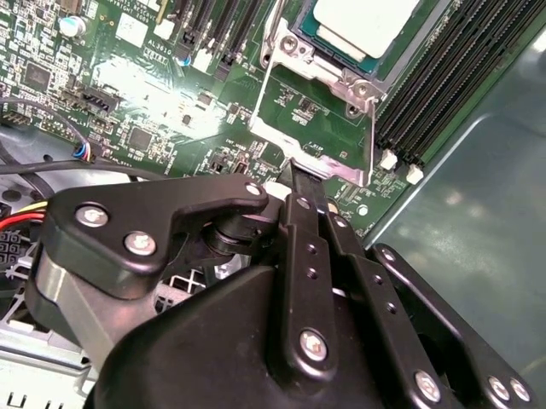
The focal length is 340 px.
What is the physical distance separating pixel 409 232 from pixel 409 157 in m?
0.046

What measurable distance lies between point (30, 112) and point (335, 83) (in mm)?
169

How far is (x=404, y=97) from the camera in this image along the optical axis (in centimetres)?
18.9

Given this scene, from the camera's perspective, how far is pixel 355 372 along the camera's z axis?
0.071 m

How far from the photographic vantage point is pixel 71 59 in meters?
0.172

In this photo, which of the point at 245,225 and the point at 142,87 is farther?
the point at 142,87

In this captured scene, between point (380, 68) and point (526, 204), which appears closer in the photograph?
point (526, 204)

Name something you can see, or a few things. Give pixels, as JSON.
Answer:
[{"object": "raised cpu cover", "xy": [286, 139]}]

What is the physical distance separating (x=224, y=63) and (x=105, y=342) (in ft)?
0.454

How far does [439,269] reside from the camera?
7.95 inches

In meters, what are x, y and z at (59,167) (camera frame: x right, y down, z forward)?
(-0.119, -0.020, 0.187)

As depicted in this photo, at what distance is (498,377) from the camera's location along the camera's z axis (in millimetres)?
83

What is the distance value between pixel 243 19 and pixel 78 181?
5.85 inches

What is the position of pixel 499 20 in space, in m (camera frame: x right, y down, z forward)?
(0.117, -0.094, 0.172)

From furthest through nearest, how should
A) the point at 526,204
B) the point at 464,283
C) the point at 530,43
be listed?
1. the point at 464,283
2. the point at 530,43
3. the point at 526,204

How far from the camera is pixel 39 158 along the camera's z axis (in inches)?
8.33

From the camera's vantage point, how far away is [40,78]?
176 mm

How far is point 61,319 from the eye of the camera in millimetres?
76
